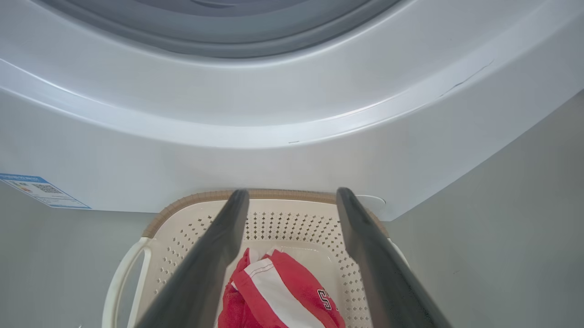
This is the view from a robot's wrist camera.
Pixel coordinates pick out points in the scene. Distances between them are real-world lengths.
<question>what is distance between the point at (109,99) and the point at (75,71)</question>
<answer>3.1 centimetres</answer>
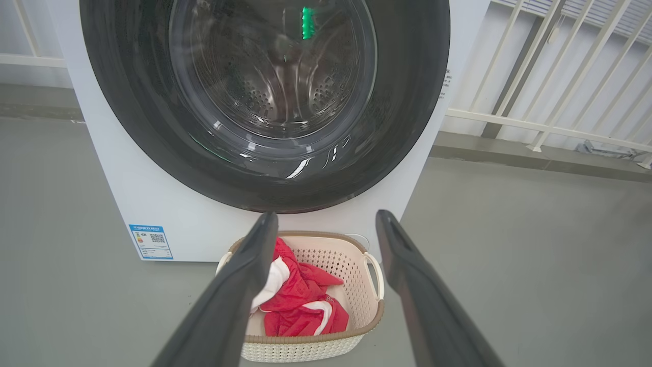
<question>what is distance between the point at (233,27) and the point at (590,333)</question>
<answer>111.6 centimetres</answer>
